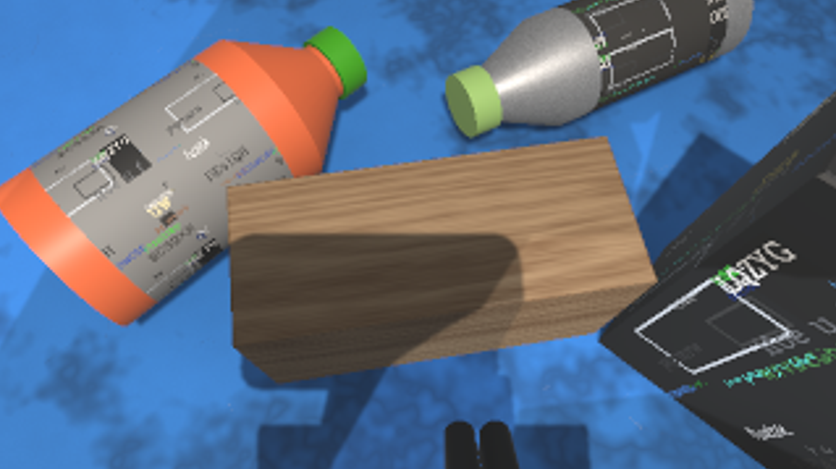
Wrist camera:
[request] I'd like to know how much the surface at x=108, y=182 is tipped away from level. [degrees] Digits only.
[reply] 14
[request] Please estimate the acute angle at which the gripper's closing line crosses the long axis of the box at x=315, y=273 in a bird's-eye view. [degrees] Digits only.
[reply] 9
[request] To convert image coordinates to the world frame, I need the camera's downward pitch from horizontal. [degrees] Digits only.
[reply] 66
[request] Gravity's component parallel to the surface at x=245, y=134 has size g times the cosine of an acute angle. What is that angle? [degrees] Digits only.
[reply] 51
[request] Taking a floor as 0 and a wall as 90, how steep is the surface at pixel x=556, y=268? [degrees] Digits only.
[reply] 0
